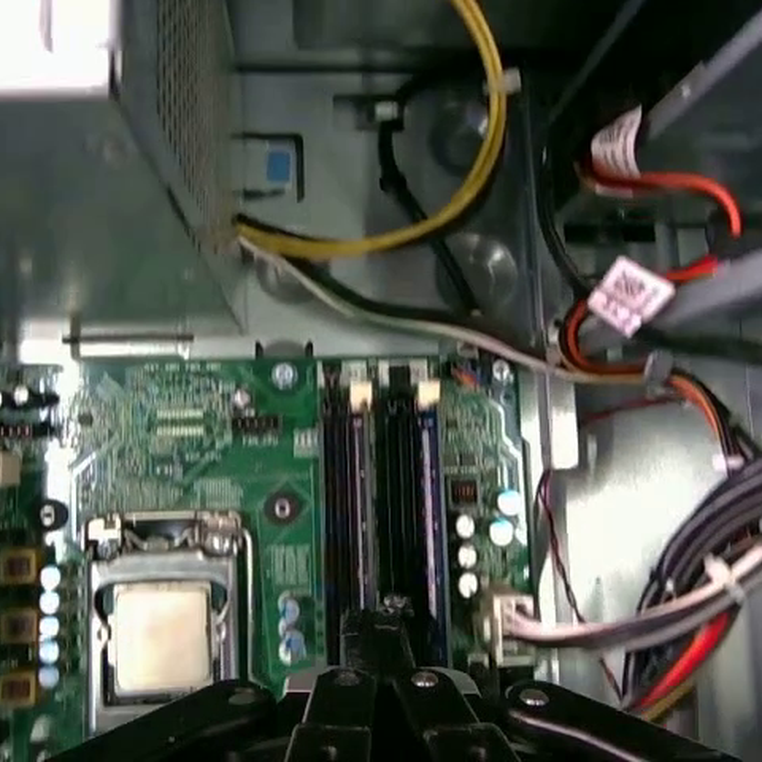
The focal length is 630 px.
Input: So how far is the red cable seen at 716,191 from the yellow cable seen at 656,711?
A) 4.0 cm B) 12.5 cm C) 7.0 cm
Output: B) 12.5 cm
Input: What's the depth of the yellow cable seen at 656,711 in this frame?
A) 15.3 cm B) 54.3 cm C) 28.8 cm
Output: A) 15.3 cm
